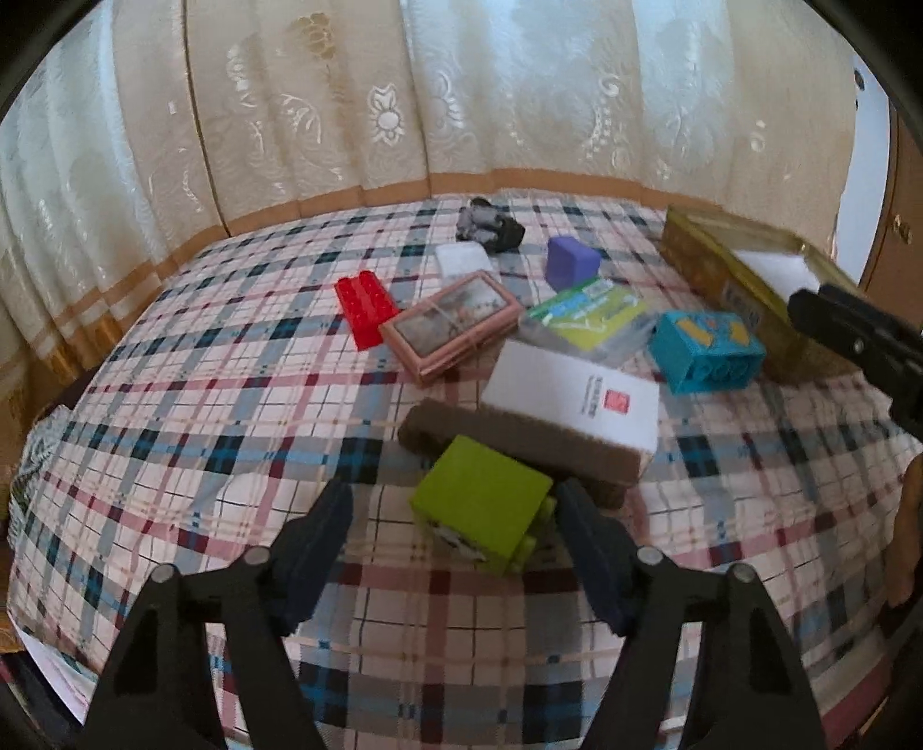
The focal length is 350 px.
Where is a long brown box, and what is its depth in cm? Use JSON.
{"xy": [508, 439], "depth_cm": 13.0}
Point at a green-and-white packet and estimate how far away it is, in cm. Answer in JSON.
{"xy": [589, 312], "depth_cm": 18.0}
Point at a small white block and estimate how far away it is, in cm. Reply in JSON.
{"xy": [462, 257], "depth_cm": 23.6}
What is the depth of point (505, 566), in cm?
10.4
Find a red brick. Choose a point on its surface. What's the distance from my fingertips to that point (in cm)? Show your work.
Where the fingertips would meet: pixel (450, 486), depth ≈ 13.1 cm
Red brick: pixel (367, 309), depth ≈ 20.9 cm
Ahead = object depth - fingertip depth = 20.9 - 13.1 = 7.8 cm
Right of the fingertips ≈ -5.2 cm
Down from the fingertips ≈ -8.7 cm
Total distance = sqrt(ahead^2 + right^2 + down^2) = sqrt(7.8^2 + (-5.2)^2 + (-8.7)^2) = 12.8 cm
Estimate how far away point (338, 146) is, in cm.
34.7
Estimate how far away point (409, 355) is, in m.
0.175
